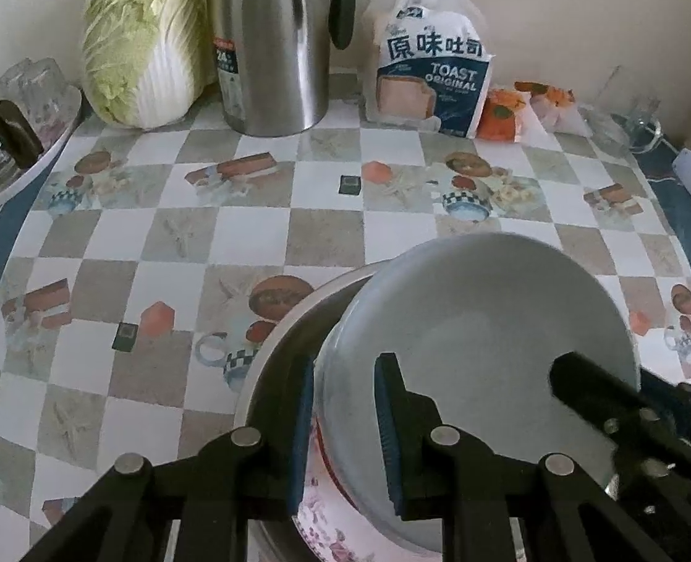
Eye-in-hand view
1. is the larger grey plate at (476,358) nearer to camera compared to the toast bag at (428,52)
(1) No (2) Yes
(2)
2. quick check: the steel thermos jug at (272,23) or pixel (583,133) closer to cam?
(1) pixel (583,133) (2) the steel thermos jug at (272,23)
(2)
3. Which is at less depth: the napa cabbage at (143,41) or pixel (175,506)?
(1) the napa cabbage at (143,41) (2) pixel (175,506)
(2)
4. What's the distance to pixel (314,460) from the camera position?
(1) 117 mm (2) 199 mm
(2)
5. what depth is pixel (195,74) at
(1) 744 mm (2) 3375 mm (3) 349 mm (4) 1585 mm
(3)
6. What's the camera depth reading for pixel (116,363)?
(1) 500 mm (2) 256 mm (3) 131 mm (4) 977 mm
(2)
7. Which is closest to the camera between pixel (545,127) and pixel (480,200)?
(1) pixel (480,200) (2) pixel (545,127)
(1)
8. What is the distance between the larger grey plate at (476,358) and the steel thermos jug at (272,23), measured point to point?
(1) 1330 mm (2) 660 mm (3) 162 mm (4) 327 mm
(4)
